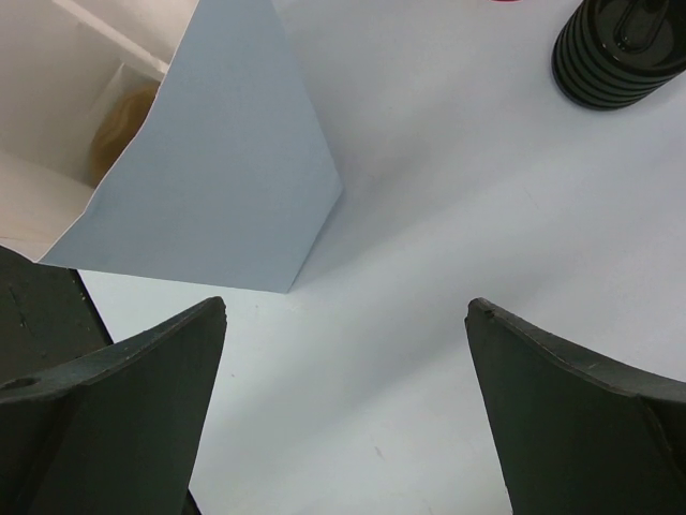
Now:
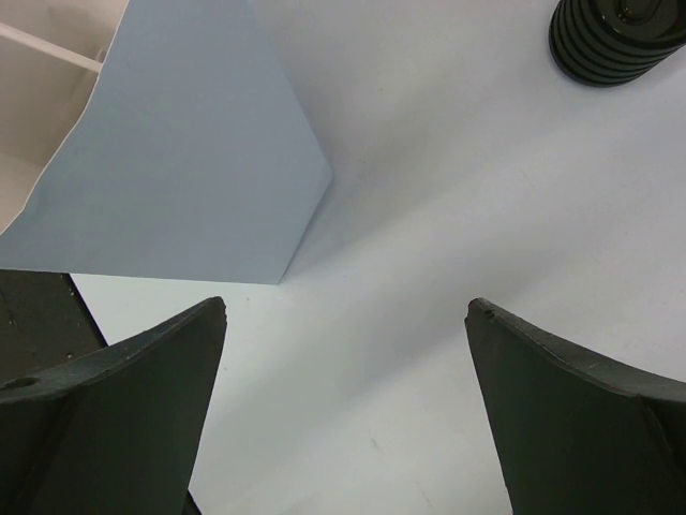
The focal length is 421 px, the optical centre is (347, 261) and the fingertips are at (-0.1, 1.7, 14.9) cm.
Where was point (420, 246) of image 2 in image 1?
[427, 257]
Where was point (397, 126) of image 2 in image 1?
[405, 142]
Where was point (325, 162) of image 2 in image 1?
[336, 175]
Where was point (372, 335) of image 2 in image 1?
[378, 343]
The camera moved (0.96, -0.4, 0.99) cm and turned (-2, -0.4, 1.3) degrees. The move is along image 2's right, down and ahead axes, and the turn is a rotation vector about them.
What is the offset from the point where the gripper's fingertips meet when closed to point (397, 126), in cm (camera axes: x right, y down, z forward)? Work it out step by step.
In image 1: (405, 142)
Lens distortion: small
With the camera's turn undone = (405, 142) rotated by (2, 0.4, -1.3) degrees = (406, 125)
Parallax in x = 406 - 397 = 9 px, too small to triangulate
Depth ~ 36.2 cm
Right of the camera = (x - centre x) * depth / focal length = (397 - 347) * 36.2 / 421 = 4.3 cm
Down from the camera = (y - centre y) * depth / focal length = (126 - 261) * 36.2 / 421 = -11.6 cm
Offset = (right, down, depth) - fingertips = (4.3, -11.6, 36.2) - (-0.1, 1.7, 14.9) = (4.4, -13.3, 21.3) cm
Between the fingers? no
